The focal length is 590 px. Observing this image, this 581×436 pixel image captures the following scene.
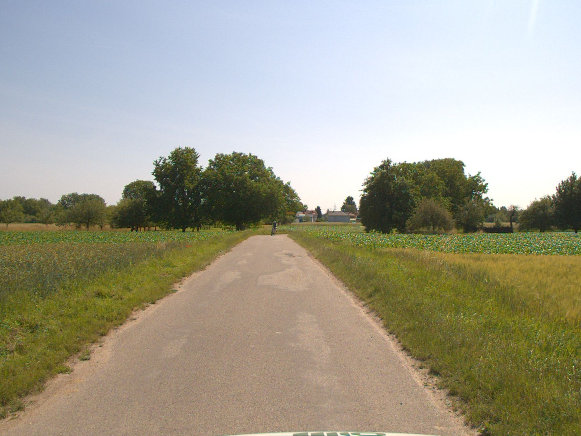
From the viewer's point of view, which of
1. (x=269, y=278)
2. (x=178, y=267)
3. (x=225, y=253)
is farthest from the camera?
(x=225, y=253)

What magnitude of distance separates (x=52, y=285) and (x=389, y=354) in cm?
759

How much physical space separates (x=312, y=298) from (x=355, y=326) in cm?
279

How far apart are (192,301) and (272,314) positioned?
2.54 m

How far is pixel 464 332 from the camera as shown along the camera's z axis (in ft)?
21.7

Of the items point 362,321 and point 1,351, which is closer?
point 1,351

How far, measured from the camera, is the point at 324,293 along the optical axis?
39.2 ft

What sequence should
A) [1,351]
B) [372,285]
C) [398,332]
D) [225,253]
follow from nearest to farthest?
[1,351] < [398,332] < [372,285] < [225,253]

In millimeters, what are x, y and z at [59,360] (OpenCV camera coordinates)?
(-2527, 1488, 6513)

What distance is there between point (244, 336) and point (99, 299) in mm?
4025

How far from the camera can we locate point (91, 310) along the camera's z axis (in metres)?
9.48

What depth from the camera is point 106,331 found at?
8.21 m

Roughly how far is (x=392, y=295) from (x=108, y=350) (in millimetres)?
4836

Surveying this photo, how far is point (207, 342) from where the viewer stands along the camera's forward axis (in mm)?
7432

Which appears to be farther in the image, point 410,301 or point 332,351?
point 410,301

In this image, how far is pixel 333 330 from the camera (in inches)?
322

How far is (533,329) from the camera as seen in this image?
6402 millimetres

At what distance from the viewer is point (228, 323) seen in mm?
8640

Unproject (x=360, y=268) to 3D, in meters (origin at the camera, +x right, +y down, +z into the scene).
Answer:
(1.64, 1.13, 13.70)

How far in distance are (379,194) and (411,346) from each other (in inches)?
2896

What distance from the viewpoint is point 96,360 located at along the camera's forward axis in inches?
269

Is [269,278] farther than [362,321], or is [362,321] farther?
[269,278]

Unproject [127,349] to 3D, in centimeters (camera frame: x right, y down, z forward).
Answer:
(-202, 155, 736)
